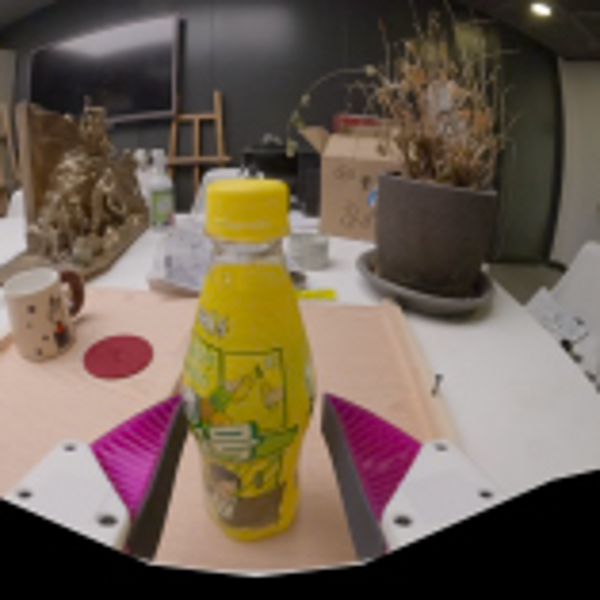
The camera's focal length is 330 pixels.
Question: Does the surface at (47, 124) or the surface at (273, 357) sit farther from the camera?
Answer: the surface at (47, 124)

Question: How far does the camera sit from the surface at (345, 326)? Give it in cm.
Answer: 47.3 centimetres

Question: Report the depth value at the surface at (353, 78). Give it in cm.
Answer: 213.2 centimetres

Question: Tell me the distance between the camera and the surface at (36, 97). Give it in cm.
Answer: 179.0 centimetres

